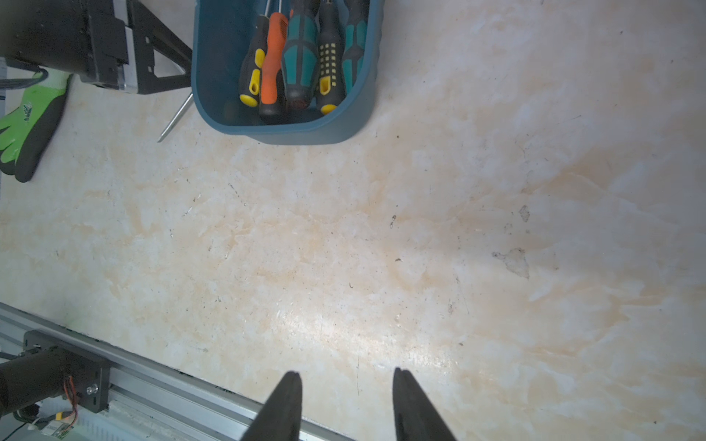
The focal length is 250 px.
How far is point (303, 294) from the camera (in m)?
0.257
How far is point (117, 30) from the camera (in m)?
0.197
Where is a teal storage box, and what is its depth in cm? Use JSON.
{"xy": [224, 25], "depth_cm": 23.1}
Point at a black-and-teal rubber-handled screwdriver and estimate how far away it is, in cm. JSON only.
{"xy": [300, 58], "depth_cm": 19.5}
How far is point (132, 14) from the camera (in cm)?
20.1
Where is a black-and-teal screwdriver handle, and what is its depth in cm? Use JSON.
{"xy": [349, 61], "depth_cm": 20.8}
